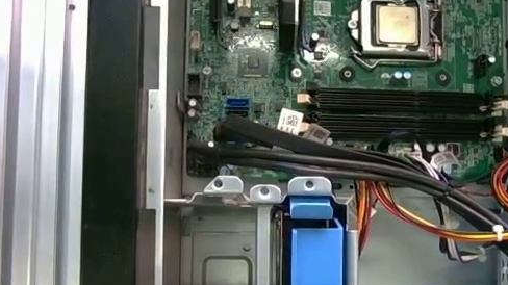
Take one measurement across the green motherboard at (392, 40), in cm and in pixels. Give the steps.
Actual size ≈ 24.6 cm
Endpoints: (186, 40), (504, 40)
Apparent size = 504 - 186 = 318 px
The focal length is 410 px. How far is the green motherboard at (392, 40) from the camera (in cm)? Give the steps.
Depth = focal length · actual size / apparent size = 410 · 24.6 / 318 = 31.7 cm
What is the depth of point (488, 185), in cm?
31.3
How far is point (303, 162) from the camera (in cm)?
23.6
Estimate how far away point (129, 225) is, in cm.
14.3
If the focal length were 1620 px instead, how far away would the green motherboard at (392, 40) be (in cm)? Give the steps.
Depth = focal length · actual size / apparent size = 1620 · 24.6 / 318 = 125.3 cm
